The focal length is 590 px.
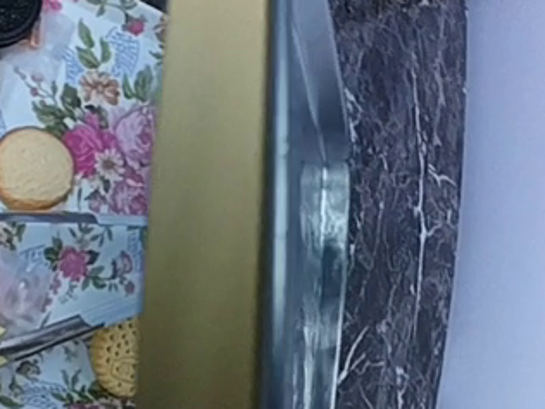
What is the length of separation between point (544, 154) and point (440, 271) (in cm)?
19.1

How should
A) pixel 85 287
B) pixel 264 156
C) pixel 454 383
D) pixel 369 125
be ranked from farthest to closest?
pixel 454 383 → pixel 369 125 → pixel 85 287 → pixel 264 156

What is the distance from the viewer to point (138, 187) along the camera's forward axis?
1.000 ft

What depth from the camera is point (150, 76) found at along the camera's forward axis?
1.036 feet

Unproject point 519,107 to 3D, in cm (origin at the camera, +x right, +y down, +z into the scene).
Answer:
(29.7, -11.8, 66.4)

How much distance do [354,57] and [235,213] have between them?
0.464m

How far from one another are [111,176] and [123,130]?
0.026 m

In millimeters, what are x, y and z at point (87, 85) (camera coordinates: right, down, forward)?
(-93, -61, 285)

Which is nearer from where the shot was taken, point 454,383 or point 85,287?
point 85,287

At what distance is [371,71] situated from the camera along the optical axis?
0.507m

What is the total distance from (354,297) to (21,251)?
0.283 metres

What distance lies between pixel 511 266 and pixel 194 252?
2.076ft

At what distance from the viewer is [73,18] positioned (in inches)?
11.01

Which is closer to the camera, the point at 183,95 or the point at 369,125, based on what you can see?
the point at 183,95

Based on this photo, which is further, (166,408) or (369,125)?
(369,125)

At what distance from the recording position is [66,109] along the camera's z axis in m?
0.274

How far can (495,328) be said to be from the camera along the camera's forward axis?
604mm

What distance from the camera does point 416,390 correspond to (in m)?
0.547

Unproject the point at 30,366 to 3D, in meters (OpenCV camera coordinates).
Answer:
(-0.112, 0.075, 0.251)

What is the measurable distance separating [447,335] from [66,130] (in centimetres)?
50.2

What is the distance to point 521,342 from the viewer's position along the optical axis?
581 mm

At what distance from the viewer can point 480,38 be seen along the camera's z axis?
0.725 meters

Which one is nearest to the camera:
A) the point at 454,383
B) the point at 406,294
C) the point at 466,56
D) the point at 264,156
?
the point at 264,156
